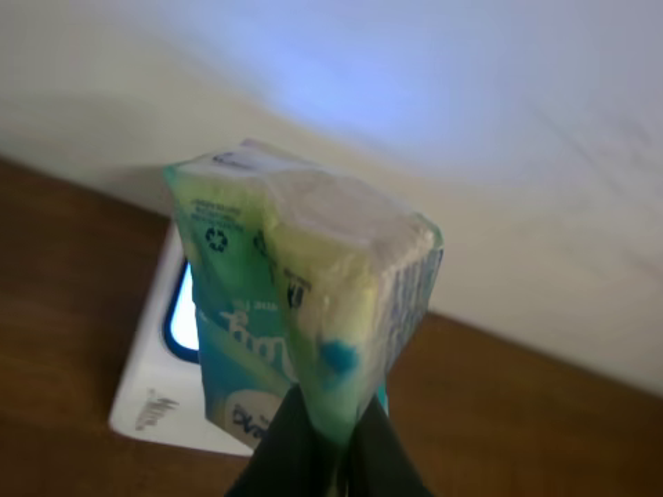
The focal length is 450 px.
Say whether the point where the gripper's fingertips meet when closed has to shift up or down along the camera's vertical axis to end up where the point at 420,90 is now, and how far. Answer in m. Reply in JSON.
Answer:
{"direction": "up", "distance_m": 0.119}

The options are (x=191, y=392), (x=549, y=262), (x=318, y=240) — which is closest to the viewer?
(x=318, y=240)

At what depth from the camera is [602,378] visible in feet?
1.52

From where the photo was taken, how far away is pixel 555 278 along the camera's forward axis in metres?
0.35

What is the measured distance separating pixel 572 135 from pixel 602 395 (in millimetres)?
320

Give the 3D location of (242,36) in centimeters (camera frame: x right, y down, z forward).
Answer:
(-4.5, -10.6, 22.3)

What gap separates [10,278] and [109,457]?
0.12 metres

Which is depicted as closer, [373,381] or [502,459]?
[373,381]

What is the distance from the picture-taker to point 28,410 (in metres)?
0.22

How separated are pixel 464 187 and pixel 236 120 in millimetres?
146

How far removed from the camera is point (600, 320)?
1.274ft

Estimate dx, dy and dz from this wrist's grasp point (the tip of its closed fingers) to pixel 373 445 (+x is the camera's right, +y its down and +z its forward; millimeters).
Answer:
(7, -5, -27)

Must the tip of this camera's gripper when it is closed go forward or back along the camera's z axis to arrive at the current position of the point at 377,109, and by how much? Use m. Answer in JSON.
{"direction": "forward", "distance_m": 0.154}

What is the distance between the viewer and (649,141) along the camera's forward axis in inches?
9.79

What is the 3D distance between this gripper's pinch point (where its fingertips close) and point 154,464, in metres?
0.19

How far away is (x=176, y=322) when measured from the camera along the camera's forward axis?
0.687 ft

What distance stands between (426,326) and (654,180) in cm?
19.5

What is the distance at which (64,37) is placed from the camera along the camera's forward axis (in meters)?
0.23

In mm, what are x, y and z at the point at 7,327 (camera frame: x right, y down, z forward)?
(-173, 43, 238)

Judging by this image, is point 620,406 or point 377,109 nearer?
point 377,109

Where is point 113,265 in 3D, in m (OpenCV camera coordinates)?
(-0.139, 0.011, 0.285)

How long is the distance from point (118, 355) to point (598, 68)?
29.8 centimetres

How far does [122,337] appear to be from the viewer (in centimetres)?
26.3

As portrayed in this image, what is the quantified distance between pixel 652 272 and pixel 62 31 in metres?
0.41

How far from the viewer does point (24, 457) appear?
0.21 m

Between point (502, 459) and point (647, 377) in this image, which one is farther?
point (647, 377)

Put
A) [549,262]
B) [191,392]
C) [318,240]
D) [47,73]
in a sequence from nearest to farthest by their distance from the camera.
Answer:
[318,240], [191,392], [47,73], [549,262]
